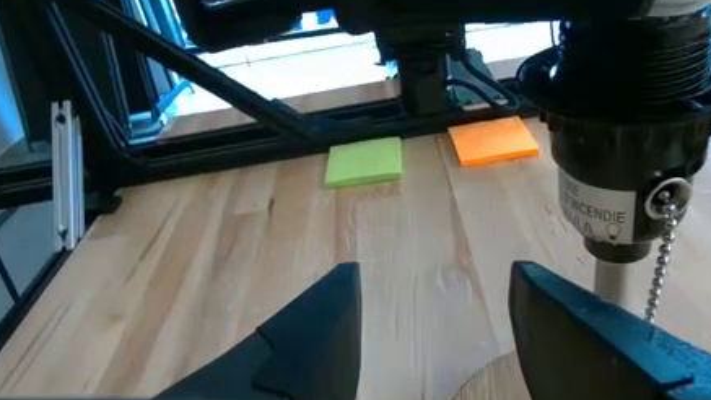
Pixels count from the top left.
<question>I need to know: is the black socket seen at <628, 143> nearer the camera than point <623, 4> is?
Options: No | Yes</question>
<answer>No</answer>
